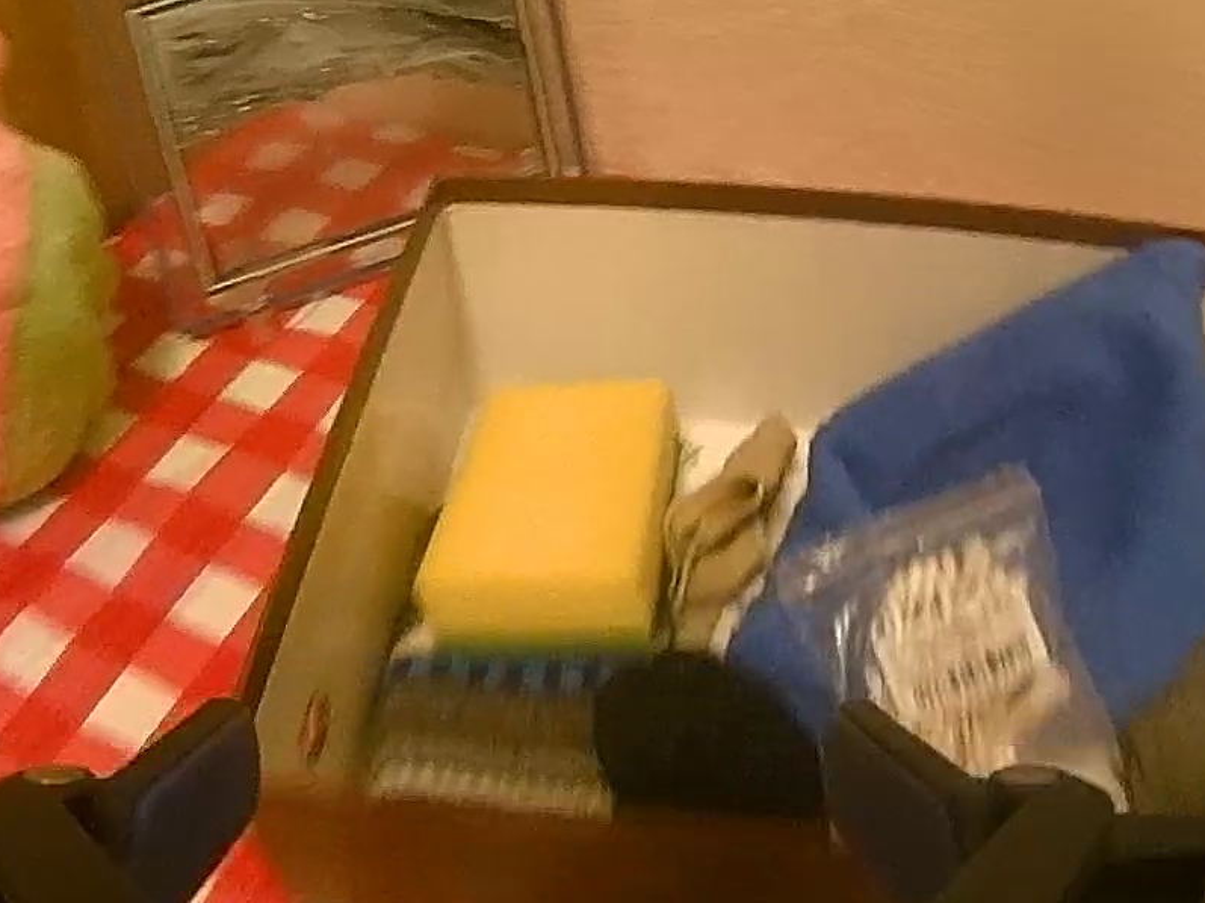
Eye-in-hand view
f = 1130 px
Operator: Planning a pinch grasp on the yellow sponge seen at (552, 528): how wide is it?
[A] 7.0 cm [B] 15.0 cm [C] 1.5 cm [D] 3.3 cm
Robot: A
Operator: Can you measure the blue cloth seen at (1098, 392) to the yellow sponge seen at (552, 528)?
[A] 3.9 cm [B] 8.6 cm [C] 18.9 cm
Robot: C
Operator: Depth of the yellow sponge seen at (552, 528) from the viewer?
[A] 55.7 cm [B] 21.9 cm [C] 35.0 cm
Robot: C
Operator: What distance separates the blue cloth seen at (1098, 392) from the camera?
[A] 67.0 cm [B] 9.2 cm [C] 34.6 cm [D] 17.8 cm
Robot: C
